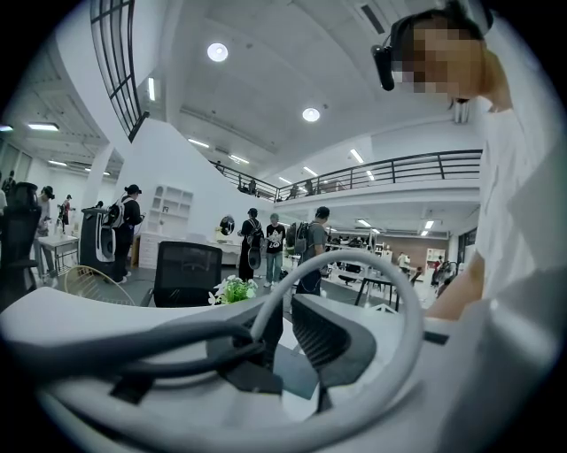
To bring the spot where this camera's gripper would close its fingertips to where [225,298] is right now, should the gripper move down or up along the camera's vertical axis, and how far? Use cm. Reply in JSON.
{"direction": "down", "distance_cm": 25.3}

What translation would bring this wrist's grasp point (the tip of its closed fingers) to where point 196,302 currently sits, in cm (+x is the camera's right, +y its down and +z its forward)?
(-65.4, 50.5, 68.7)

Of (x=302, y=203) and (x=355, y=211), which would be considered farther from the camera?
(x=302, y=203)

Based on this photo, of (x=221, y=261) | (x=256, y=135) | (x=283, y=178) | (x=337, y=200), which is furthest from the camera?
(x=283, y=178)

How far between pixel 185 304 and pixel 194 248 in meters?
0.43

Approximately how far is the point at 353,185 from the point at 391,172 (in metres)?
1.22

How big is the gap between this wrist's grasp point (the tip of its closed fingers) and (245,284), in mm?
552

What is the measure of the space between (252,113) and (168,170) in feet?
12.76

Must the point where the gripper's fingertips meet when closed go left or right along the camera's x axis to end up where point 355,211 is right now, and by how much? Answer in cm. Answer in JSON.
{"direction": "right", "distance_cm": 229.0}

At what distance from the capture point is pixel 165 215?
259.3 cm

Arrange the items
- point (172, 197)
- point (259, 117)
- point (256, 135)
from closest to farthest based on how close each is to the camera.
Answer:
point (172, 197) → point (259, 117) → point (256, 135)

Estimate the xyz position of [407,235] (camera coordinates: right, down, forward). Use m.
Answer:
(6.290, 0.493, 5.441)

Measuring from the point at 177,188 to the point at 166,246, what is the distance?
2857 mm

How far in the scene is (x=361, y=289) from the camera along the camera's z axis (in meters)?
1.75

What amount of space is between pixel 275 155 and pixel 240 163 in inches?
84.94

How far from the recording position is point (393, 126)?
2.95m

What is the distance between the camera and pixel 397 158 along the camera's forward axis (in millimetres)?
2878

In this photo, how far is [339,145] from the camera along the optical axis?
4.74 metres

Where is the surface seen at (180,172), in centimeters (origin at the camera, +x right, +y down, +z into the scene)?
(-265.4, -136.2, 276.5)

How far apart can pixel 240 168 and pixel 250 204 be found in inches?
163.91

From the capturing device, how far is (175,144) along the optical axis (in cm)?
260.3

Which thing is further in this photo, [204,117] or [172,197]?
[204,117]

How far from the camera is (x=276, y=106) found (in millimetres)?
3890

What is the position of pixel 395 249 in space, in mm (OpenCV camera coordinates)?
(5870, 1213, 5833)

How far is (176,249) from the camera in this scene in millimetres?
836

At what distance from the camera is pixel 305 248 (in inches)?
66.58
